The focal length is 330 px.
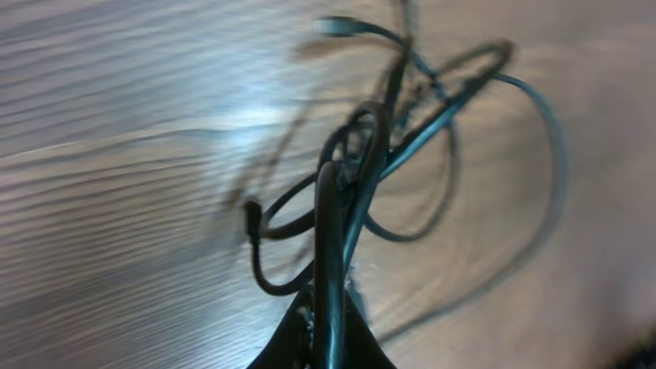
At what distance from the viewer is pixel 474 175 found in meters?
0.282

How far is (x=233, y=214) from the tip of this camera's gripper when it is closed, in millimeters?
129

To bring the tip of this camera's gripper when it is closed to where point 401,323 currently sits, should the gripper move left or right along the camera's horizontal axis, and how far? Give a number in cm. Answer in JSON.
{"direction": "right", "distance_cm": 5.9}

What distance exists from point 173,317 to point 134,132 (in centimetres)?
11.1

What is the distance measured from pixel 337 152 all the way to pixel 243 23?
101 millimetres

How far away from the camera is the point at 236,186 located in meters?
0.209

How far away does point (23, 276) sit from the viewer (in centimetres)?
17.1

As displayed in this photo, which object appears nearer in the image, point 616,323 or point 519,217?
point 519,217

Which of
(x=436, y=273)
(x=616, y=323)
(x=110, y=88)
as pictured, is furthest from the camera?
(x=616, y=323)

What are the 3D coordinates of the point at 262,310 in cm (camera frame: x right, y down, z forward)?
(-4.4, 8.3, 22.1)

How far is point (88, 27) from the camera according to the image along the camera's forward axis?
0.174 m

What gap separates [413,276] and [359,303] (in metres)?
0.051

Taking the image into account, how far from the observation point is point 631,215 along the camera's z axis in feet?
1.228

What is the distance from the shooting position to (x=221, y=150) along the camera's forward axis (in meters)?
0.203

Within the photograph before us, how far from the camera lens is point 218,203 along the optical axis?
20.5 cm

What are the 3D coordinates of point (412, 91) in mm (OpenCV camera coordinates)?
(63, -71, 252)

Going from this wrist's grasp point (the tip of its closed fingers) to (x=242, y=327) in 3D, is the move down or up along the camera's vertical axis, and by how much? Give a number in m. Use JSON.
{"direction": "down", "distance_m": 0.059}

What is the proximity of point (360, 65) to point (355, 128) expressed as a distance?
1.76 inches

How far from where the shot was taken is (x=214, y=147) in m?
0.202

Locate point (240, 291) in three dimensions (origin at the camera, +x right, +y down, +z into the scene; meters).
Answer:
(-0.057, 0.069, 0.214)

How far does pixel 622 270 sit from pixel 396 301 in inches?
11.96

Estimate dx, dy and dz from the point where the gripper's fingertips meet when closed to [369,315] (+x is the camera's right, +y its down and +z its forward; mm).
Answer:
(32, 65, 158)

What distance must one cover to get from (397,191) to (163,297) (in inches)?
6.80

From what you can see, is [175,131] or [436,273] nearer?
[175,131]

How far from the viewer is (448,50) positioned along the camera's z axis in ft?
0.861

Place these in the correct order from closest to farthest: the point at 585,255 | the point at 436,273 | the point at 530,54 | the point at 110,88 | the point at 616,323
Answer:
the point at 110,88 < the point at 436,273 < the point at 530,54 < the point at 585,255 < the point at 616,323

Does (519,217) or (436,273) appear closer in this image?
(436,273)
